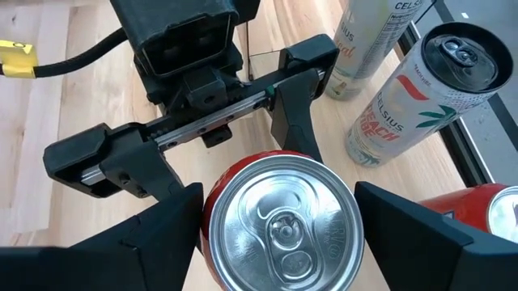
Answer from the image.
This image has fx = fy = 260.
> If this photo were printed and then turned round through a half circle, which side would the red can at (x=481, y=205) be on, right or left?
Left
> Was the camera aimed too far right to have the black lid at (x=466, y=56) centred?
No
